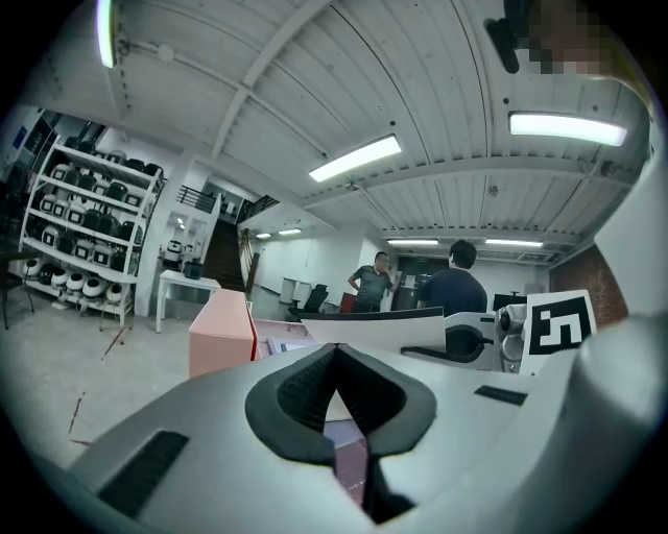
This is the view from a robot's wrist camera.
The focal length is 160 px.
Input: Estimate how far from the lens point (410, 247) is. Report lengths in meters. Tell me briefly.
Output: Maybe 4.58 metres.
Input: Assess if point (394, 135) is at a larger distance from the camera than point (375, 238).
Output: no
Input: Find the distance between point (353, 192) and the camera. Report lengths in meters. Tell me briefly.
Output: I'd say 2.43 metres.
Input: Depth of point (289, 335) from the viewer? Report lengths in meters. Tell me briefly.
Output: It's about 0.34 metres away.
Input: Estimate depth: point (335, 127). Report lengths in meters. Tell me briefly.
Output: 1.48 metres or so.
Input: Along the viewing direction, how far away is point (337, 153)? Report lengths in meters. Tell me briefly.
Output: 1.90 metres, roughly.
